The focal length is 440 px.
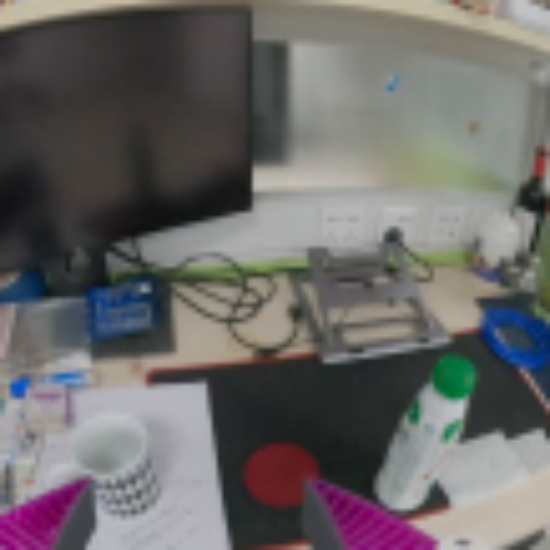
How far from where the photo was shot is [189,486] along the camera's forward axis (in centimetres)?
44.4

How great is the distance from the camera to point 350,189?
2.667 feet

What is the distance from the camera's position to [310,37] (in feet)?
2.12

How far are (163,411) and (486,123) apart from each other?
0.80 m

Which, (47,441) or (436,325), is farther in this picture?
(436,325)

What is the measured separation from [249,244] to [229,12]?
411mm

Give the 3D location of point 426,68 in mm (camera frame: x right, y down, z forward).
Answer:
(290, -375, 705)

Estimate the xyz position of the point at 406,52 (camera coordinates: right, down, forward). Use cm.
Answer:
(24.7, -39.1, 68.3)

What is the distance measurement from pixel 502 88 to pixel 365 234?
0.44 meters

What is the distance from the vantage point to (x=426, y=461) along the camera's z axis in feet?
1.25

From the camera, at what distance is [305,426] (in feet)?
1.78

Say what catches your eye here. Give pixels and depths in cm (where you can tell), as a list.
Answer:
- green cap (451, 375): 35.3 cm
- dark monitor (113, 143): 54.1 cm
- white cup (128, 461)

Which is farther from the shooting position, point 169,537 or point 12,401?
point 12,401

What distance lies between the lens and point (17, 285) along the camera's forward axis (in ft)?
2.05

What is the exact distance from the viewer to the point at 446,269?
891 mm

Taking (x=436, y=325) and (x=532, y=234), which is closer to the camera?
(x=436, y=325)

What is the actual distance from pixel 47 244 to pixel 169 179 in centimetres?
19.7

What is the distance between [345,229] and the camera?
81.4 centimetres
